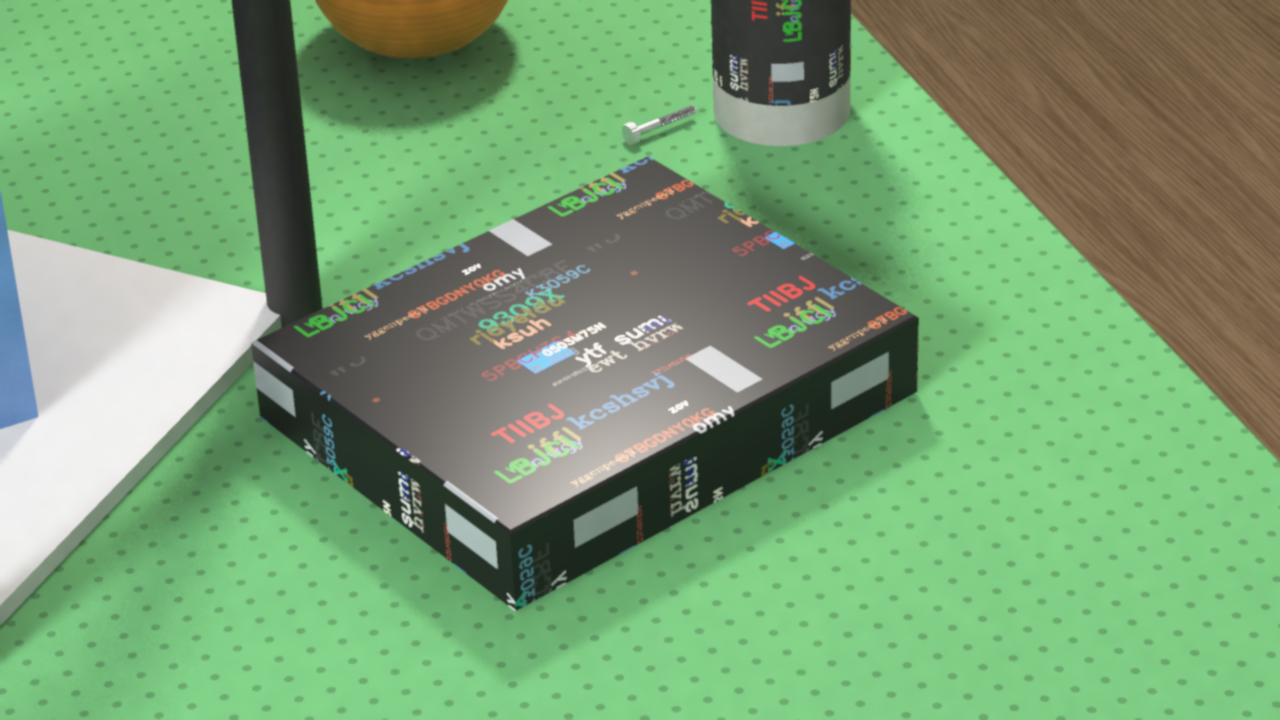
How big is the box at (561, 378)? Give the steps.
Actual span: about 15.1 cm
Opposite edges: (358, 490), (802, 248)
Apparent span = sqrt((802 - 358)^2 + (490 - 248)^2) = 506 px
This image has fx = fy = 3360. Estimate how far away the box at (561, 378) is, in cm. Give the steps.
Distance = focal length * actual span / apparent span = 3360 * 15.1 / 506 = 100.3 cm
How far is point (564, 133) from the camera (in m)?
1.091
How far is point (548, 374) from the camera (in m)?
0.933
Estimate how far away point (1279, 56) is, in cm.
233.0
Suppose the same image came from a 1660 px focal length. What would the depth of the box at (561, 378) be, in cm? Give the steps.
Distance = focal length * actual span / apparent span = 1660 * 15.1 / 506 = 49.5 cm
